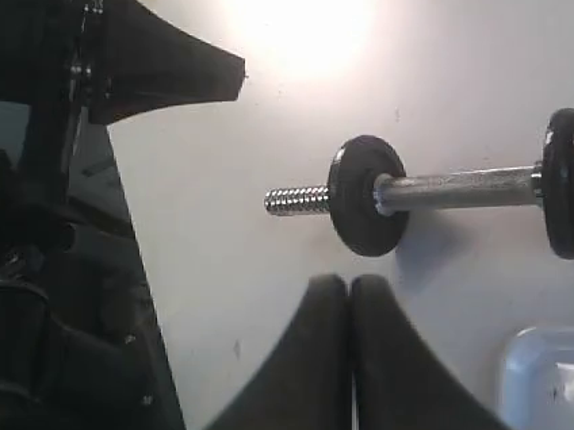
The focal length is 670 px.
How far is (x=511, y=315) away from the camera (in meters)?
0.440

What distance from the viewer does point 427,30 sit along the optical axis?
24.58 inches

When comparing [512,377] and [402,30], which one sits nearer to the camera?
[512,377]

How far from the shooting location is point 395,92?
0.611 metres

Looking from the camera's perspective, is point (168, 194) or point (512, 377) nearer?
point (512, 377)

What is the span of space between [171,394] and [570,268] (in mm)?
355

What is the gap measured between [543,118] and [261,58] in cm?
38.7

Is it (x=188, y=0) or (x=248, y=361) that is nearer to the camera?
(x=248, y=361)

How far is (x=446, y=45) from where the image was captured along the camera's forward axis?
59.8 centimetres

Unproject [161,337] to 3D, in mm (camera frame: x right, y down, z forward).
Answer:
(-118, 115, 657)

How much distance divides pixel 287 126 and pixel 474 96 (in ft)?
0.701

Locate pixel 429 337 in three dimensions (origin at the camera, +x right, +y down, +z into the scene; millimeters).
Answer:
(100, 85, 471)

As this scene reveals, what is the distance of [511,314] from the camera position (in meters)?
0.440

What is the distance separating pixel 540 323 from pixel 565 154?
0.118 meters

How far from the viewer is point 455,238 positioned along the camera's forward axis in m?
0.495

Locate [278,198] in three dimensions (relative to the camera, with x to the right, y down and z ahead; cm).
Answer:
(-0.8, -1.5, 58.2)

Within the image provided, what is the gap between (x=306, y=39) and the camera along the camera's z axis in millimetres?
747

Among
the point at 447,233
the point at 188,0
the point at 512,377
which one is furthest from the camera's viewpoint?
the point at 188,0

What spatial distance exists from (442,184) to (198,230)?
31.4cm

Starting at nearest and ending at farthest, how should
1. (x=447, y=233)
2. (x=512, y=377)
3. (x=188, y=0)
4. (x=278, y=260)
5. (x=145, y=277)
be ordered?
(x=512, y=377), (x=447, y=233), (x=278, y=260), (x=145, y=277), (x=188, y=0)

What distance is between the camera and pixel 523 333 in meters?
0.420

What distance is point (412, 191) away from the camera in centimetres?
48.2

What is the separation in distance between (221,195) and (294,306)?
186 mm
